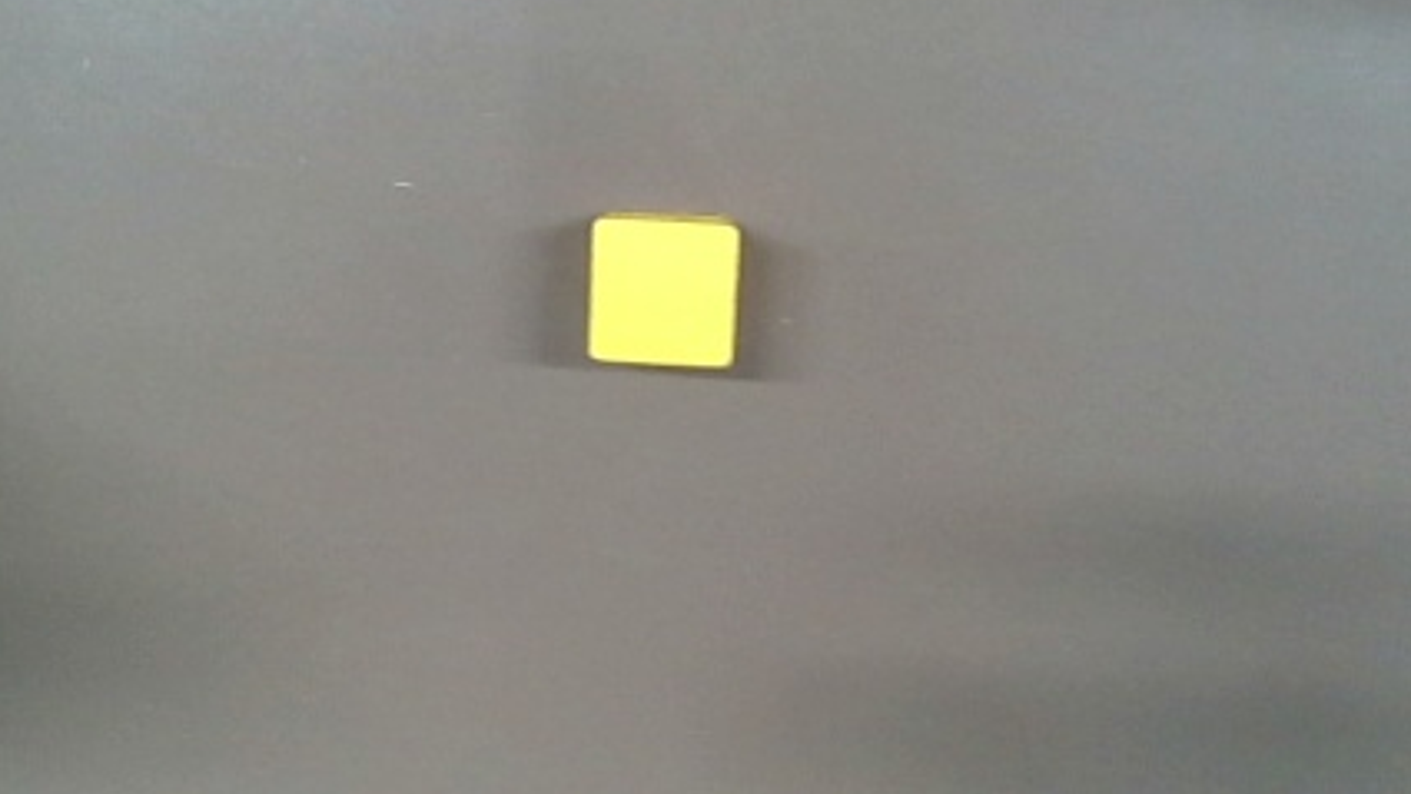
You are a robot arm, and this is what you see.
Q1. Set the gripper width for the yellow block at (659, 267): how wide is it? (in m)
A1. ~0.048 metres.

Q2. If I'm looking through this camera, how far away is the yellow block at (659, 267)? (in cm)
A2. ~43.6 centimetres.

